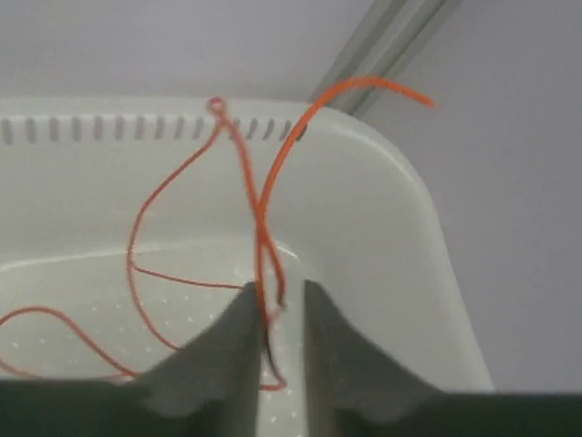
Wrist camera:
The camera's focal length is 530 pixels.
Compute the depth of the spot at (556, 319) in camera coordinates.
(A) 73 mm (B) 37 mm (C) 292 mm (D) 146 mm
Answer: C
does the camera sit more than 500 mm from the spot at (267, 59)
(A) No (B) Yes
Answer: A
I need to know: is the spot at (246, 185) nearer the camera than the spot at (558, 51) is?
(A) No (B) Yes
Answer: A
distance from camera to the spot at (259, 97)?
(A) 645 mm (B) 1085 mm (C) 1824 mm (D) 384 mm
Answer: D
